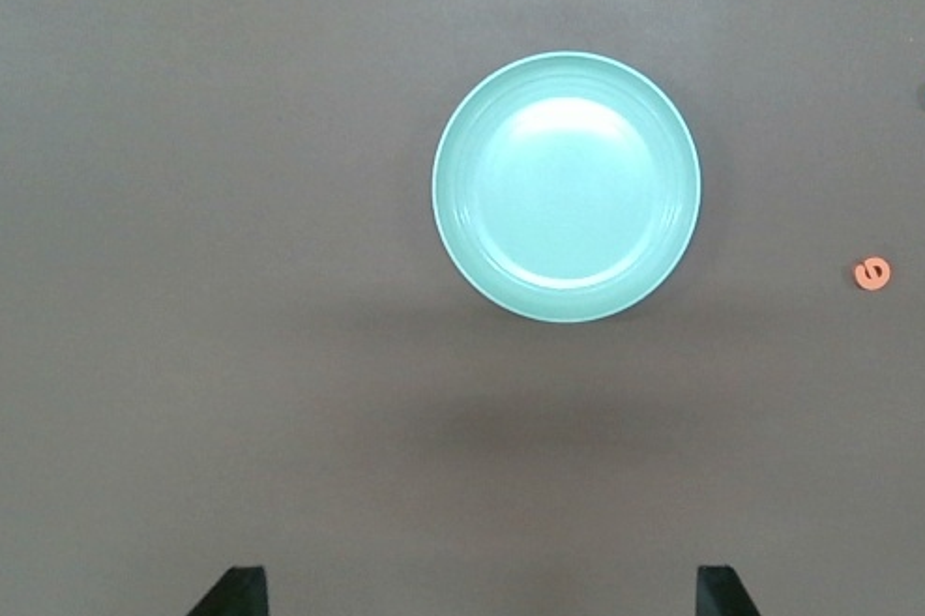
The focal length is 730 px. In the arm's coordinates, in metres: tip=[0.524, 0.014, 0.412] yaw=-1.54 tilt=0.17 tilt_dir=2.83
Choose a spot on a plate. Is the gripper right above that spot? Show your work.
Plate: pixel (568, 163)
Going straight down, the gripper lands at: (547, 256)
Gap right in the image: about 0.017 m
Gap up in the image: about 0.070 m
Image right, in the arm's axes = (cos(yaw), sin(yaw)) = (cos(-1.54), sin(-1.54)) = (0.031, -1.000)
Image up, in the arm's axes = (-sin(yaw), cos(yaw)) = (1.000, 0.031)
Move = gap right * image right + gap up * image up = 0.017 * (0.031, -1.000) + 0.070 * (1.000, 0.031) = (0.071, -0.015) m
Target = tip + move = (0.524, 0.014) + (0.071, -0.015) = (0.595, -0.001) m
Distance to move = sqrt(0.071^2 + (-0.015)^2) = 0.073 m
Lined up (within 0.02 m)? 0.073 >= 0.02, so no
